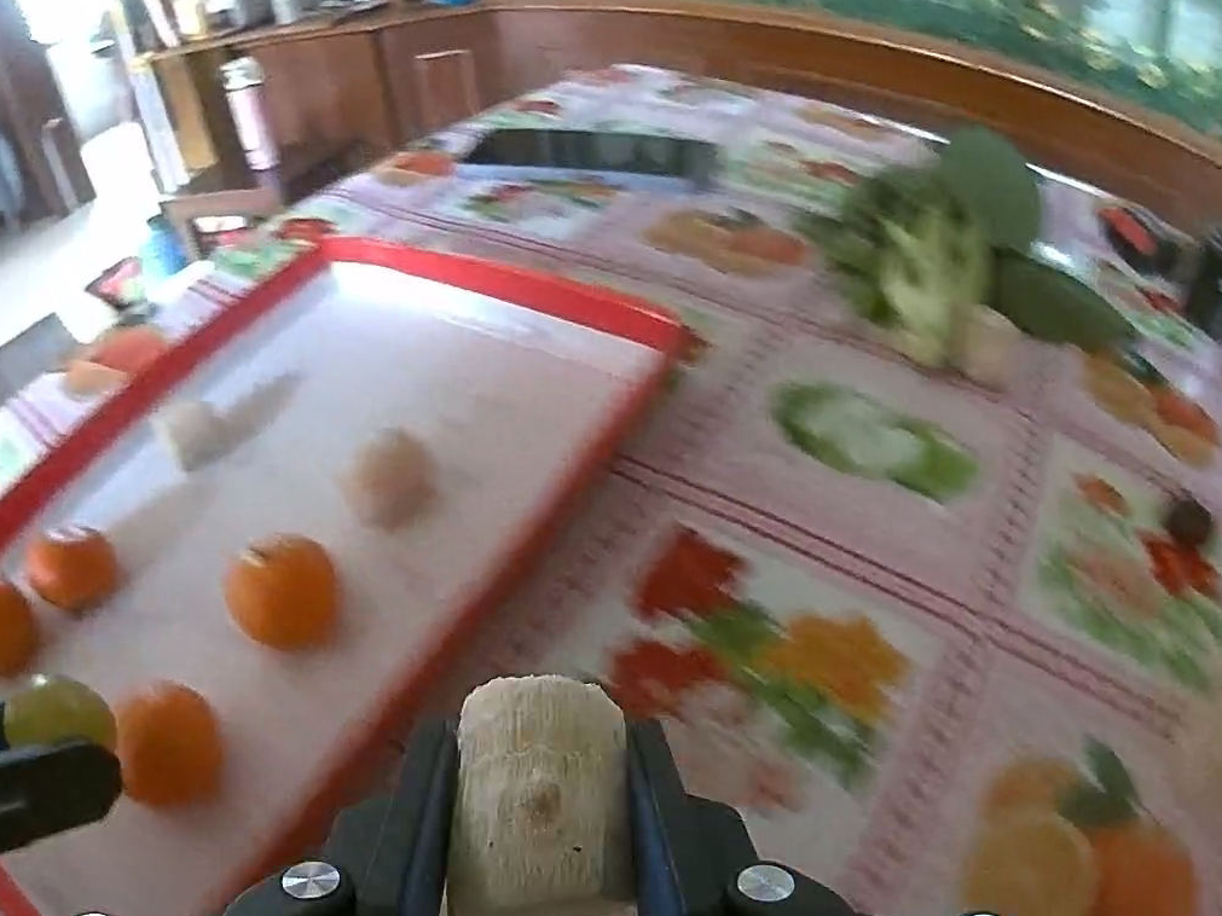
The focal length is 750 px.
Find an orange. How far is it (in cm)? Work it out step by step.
Position in the image: (282, 591)
Endpoints: (281, 537), (281, 649)
Apparent size = 649 − 537 = 112 px
Physical size ≈ 3.3 cm
Distance from the camera = focal length × physical size ÷ apparent size = 750 × 3.3 ÷ 112 = 22.1 cm
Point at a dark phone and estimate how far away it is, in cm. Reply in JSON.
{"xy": [691, 161], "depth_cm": 41.8}
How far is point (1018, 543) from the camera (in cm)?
22.1
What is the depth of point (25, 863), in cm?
17.9
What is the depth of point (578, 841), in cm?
9.6
